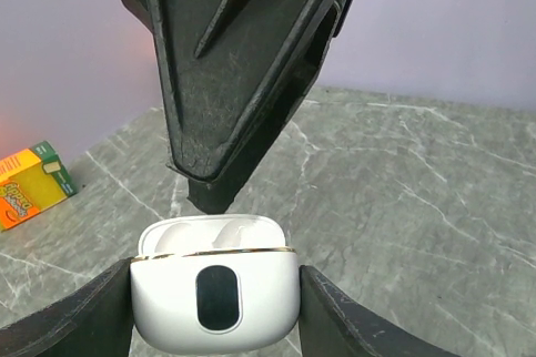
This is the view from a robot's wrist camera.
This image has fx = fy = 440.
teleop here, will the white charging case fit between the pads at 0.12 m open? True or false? True
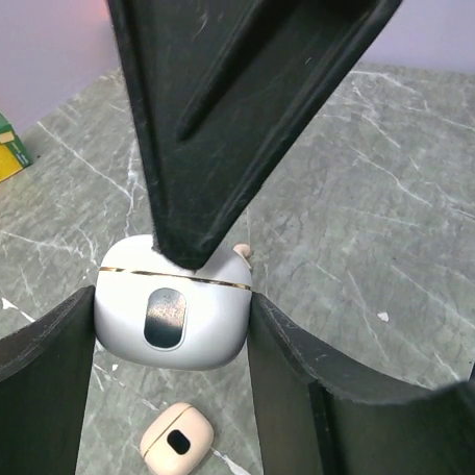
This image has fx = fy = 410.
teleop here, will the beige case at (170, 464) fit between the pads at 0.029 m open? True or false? False
